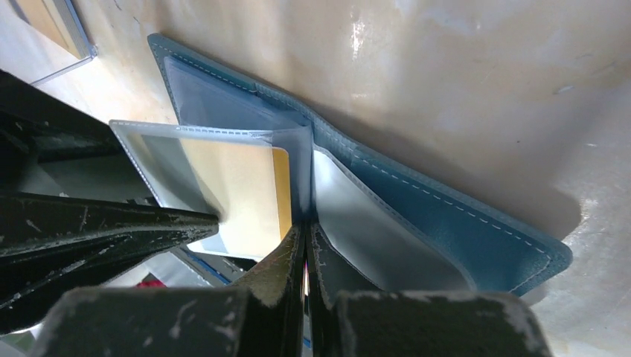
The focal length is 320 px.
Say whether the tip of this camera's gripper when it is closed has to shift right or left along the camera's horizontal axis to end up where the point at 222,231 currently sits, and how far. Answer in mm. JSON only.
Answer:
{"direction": "left", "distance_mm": 40}

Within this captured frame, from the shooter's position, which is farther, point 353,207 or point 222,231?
point 222,231

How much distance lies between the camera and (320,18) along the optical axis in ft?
0.266

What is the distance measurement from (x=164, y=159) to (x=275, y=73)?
0.176 feet

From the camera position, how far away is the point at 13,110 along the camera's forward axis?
93mm

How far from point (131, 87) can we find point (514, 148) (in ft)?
0.629

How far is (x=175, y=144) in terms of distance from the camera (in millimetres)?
113

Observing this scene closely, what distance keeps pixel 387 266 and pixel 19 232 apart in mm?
110

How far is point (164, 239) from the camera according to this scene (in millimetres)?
128

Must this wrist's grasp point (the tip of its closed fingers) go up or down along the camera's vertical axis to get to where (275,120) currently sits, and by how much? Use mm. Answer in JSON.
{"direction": "up", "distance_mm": 41}

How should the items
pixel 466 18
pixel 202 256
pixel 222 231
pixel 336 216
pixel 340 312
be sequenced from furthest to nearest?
pixel 202 256 > pixel 222 231 > pixel 336 216 > pixel 466 18 > pixel 340 312

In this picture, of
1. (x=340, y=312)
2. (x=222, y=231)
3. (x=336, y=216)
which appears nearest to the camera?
(x=340, y=312)

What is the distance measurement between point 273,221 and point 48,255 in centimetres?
7.8

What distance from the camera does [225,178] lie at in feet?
0.399

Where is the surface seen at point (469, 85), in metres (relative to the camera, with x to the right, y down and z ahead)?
(0.034, -0.021, 0.070)

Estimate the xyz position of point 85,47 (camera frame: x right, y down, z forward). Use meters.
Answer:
(-0.126, -0.073, 0.174)

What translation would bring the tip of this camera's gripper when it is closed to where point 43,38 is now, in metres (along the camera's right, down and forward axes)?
(-0.183, -0.118, 0.070)

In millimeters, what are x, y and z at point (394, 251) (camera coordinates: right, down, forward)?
(27, 24, 110)

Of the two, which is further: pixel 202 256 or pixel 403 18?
pixel 202 256

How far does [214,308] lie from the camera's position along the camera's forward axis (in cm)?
3.2

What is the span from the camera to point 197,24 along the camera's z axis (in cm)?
11.2

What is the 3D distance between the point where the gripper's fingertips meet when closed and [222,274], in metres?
0.229

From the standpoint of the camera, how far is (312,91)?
99 mm

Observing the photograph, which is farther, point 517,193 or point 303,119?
point 303,119

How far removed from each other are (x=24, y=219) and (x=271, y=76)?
0.264 ft

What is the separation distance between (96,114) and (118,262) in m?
0.187

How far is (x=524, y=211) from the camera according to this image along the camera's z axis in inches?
3.18
